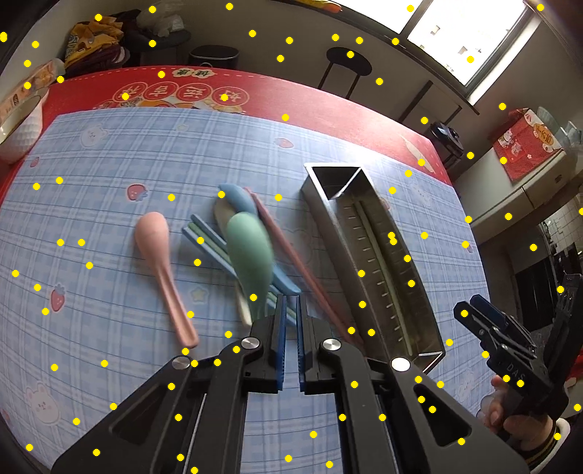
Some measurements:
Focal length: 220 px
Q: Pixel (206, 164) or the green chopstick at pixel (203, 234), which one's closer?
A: The green chopstick at pixel (203, 234).
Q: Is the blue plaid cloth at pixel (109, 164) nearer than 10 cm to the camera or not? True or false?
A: False.
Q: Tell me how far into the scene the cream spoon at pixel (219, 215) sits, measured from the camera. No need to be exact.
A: About 22 cm.
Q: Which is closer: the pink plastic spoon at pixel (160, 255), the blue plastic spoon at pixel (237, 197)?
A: The pink plastic spoon.
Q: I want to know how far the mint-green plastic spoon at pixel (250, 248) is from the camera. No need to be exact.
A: About 14 cm.
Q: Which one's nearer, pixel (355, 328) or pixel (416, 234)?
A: Pixel (355, 328).
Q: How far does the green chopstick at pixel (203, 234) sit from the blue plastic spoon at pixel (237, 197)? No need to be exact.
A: About 5 cm.
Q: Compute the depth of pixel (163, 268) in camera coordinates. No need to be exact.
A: About 19 cm.
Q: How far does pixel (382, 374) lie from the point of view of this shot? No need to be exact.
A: About 7 cm.
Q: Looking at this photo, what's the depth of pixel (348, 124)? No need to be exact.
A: About 42 cm.
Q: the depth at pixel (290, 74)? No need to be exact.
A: About 96 cm.
